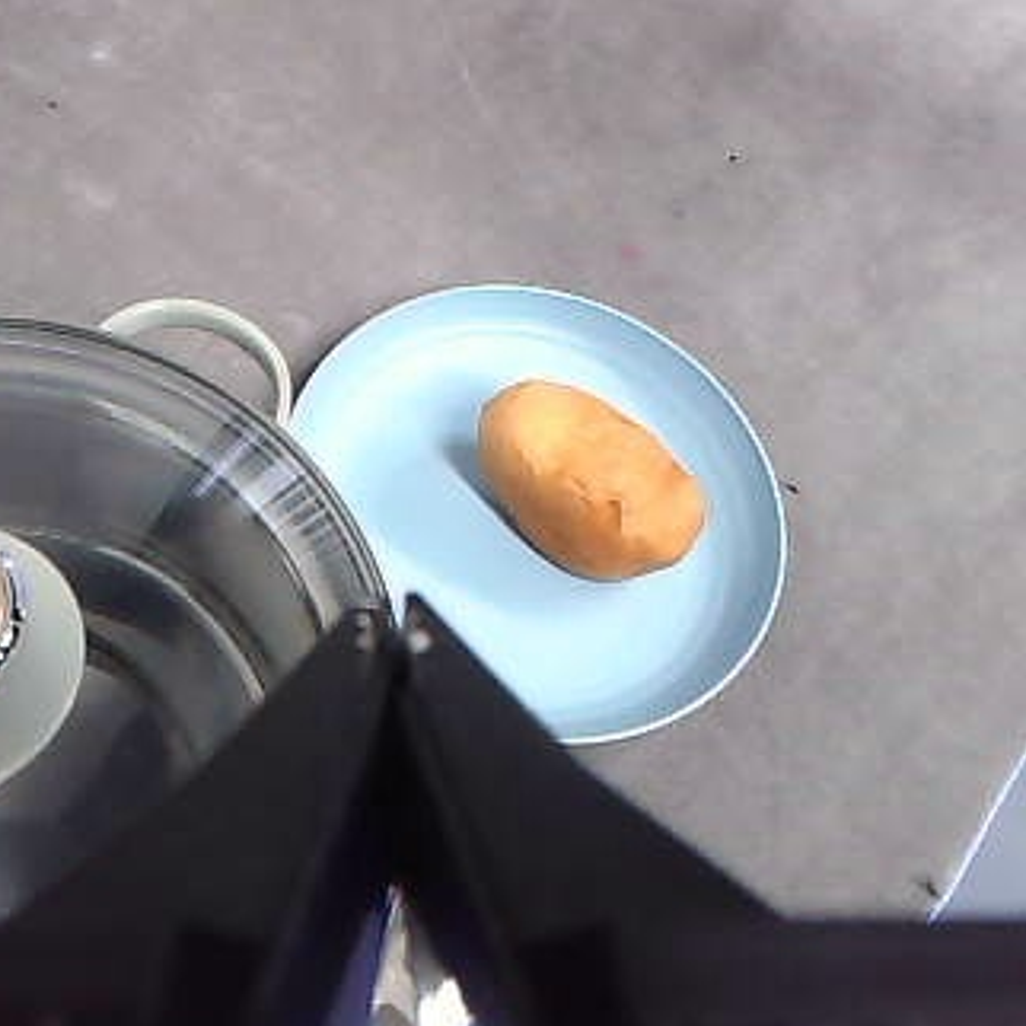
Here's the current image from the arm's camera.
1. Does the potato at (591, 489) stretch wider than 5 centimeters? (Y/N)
Y.
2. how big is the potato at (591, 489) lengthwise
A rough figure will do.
9 centimeters.
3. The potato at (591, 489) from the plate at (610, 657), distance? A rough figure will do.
7 centimeters.
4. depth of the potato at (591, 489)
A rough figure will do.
53 centimeters.
